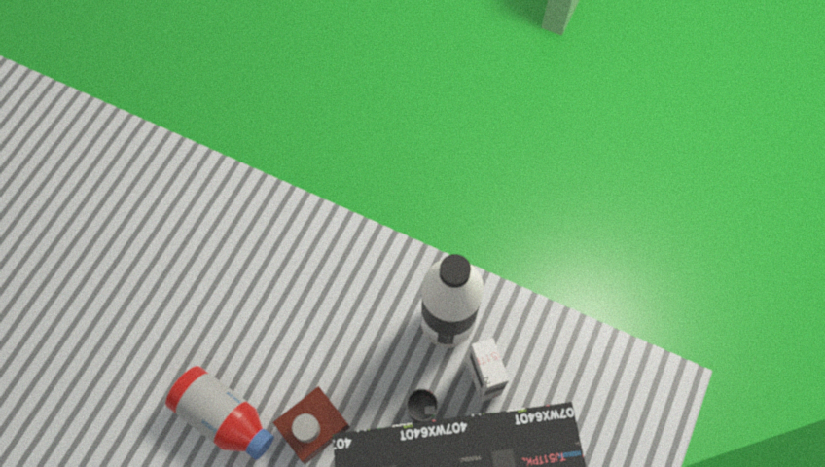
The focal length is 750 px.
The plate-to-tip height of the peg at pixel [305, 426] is 19 millimetres.
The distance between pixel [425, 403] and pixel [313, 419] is 126 millimetres.
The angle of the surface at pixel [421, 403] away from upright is 90°.
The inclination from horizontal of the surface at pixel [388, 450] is 0°.
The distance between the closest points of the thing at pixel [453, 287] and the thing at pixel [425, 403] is 57 millimetres.
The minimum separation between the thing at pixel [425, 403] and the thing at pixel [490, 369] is 47 millimetres.
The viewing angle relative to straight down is 23°.
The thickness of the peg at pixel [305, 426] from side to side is 26 millimetres.
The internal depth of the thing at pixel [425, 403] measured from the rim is 25 millimetres.
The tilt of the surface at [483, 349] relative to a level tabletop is 0°.
